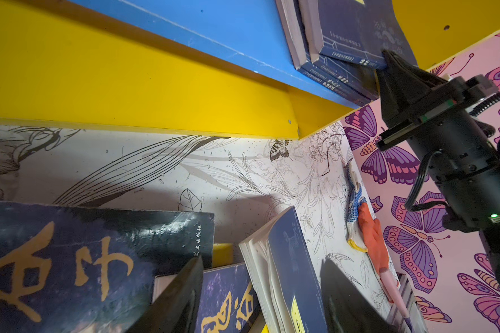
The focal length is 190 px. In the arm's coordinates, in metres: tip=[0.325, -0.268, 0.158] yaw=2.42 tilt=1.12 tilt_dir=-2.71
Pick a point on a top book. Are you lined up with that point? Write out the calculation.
Top book: pixel (351, 25)
Spot straight below the gripper: (165, 272)
Error right in the picture: about 0.089 m
Error up in the picture: about 0.227 m
Picture right, in the arm's axes = (cos(yaw), sin(yaw)) = (cos(2.42), sin(2.42)) = (-0.751, 0.661)
Picture up, in the arm's axes = (-sin(yaw), cos(yaw)) = (-0.661, -0.751)
Move = error right * picture right + error up * picture up = 0.089 * (-0.751, 0.661) + 0.227 * (-0.661, -0.751) = (-0.217, -0.112) m
Goal = tip + move = (0.325, -0.268) + (-0.217, -0.112) = (0.108, -0.380) m
Length of the move = sqrt((-0.217)^2 + (-0.112)^2) = 0.244 m
Lined up (within 0.02 m)? 0.244 >= 0.02, so no
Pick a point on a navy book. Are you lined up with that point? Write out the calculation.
Navy book: pixel (83, 260)
Spot straight below the gripper: (165, 272)
Error right in the picture: about -0.068 m
Error up in the picture: about 0.007 m
Picture right, in the arm's axes = (cos(yaw), sin(yaw)) = (cos(2.42), sin(2.42)) = (-0.751, 0.661)
Picture up, in the arm's axes = (-sin(yaw), cos(yaw)) = (-0.661, -0.751)
Move = error right * picture right + error up * picture up = -0.068 * (-0.751, 0.661) + 0.007 * (-0.661, -0.751) = (0.046, -0.050) m
Goal = tip + move = (0.325, -0.268) + (0.046, -0.050) = (0.371, -0.318) m
Length of the move = sqrt(0.046^2 + (-0.050)^2) = 0.068 m
Lined up (within 0.02 m)? 0.068 >= 0.02, so no
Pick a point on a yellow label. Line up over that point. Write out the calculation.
Yellow label: pixel (295, 313)
Spot straight below the gripper: (165, 272)
Error right in the picture: about 0.112 m
Error up in the picture: about -0.035 m
Picture right, in the arm's axes = (cos(yaw), sin(yaw)) = (cos(2.42), sin(2.42)) = (-0.751, 0.661)
Picture up, in the arm's axes = (-sin(yaw), cos(yaw)) = (-0.661, -0.751)
Move = error right * picture right + error up * picture up = 0.112 * (-0.751, 0.661) + (-0.035) * (-0.661, -0.751) = (-0.061, 0.100) m
Goal = tip + move = (0.325, -0.268) + (-0.061, 0.100) = (0.264, -0.168) m
Length of the move = sqrt((-0.061)^2 + 0.100^2) = 0.117 m
Lined up already (within 0.02 m)? 0.117 >= 0.02, so no
